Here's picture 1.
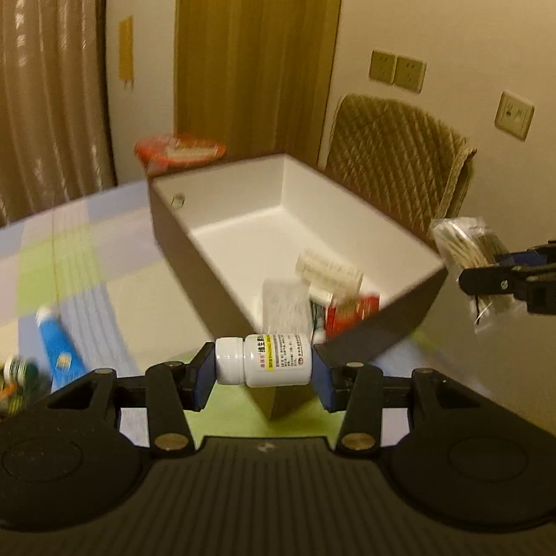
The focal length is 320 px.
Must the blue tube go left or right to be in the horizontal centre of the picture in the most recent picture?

right

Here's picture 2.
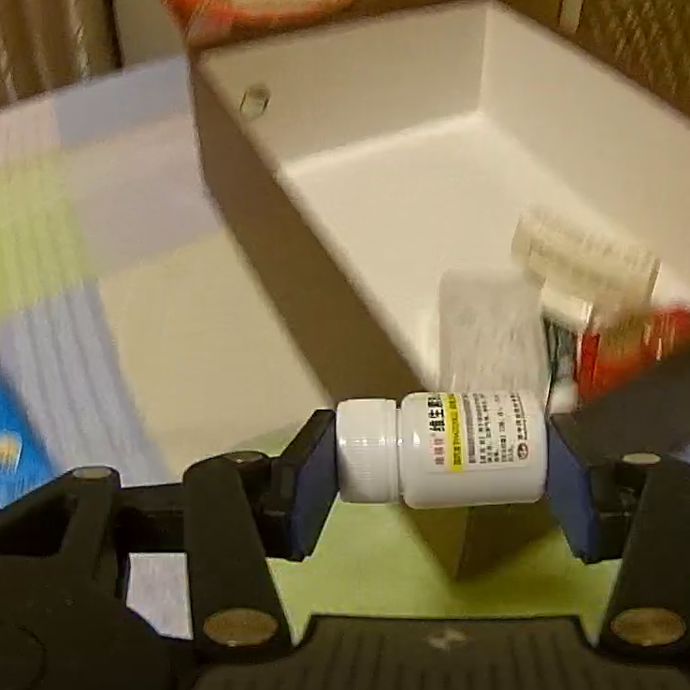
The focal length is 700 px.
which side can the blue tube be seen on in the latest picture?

left

